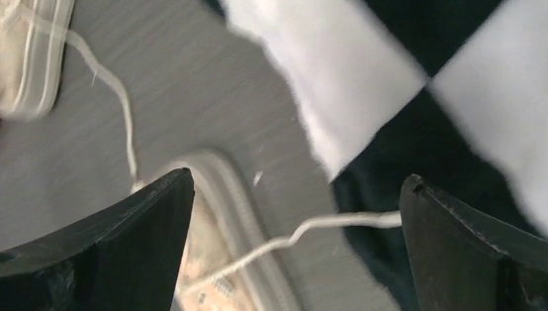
The segment joining the surface at (444, 52) and the surface at (87, 66) has a length of 439 mm.
Of the surface at (444, 52) and the surface at (232, 161), the camera is farther from the surface at (232, 161).
Comparing how far the surface at (121, 186) and the surface at (437, 50) are from the camera, the nearer is the surface at (437, 50).
The distance between the lens and the surface at (87, 66) is 489 mm.
The surface at (505, 278) appears at a camera distance of 71 mm.
Relative to the camera, the surface at (238, 80) sits at a depth of 391 mm.
